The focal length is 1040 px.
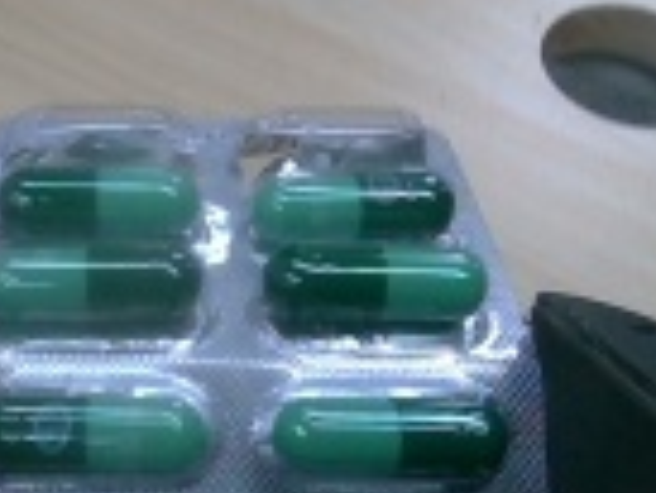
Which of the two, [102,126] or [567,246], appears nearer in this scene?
[102,126]

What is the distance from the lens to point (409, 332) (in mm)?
99

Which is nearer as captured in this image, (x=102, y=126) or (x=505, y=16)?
(x=102, y=126)

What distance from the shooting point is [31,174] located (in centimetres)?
10.5

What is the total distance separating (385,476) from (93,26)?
9.04 inches

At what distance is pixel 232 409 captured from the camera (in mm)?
93

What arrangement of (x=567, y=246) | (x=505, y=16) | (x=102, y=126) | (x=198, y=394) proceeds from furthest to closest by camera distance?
(x=505, y=16), (x=567, y=246), (x=102, y=126), (x=198, y=394)

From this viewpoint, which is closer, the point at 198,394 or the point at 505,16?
the point at 198,394

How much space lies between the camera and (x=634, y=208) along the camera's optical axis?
27.7 centimetres

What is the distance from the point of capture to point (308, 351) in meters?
0.097

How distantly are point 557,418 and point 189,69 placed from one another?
0.693ft

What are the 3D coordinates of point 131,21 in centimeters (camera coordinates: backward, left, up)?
(-29.6, 5.7, 6.4)

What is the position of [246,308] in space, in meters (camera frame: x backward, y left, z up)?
(-0.099, 0.008, -0.006)

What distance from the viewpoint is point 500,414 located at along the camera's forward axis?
9.5 centimetres

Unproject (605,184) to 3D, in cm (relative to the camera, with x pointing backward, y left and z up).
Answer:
(-28.0, -6.8, 1.5)

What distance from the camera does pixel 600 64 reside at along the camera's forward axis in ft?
1.061

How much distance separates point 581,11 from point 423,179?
0.226 m

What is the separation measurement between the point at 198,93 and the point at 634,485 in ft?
0.708

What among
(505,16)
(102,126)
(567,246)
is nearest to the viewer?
(102,126)

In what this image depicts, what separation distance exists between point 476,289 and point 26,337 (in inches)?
1.66

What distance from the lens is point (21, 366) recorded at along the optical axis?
3.61 inches

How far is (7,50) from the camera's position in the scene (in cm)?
28.5

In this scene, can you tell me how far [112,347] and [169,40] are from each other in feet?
0.695
